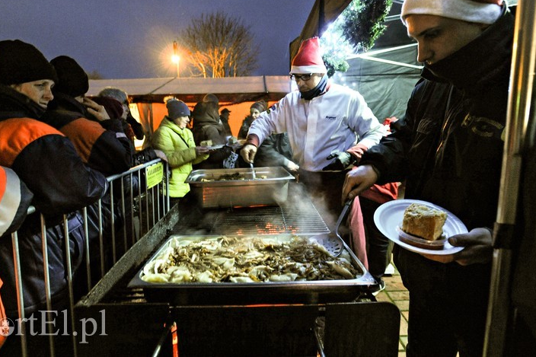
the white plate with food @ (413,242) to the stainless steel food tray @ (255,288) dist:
0.353 meters
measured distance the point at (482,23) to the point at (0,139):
1.181 meters
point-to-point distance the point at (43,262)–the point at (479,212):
1.145 meters
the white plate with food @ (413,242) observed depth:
0.744 meters
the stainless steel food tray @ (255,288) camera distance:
0.800 meters
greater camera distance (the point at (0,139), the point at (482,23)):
the point at (0,139)
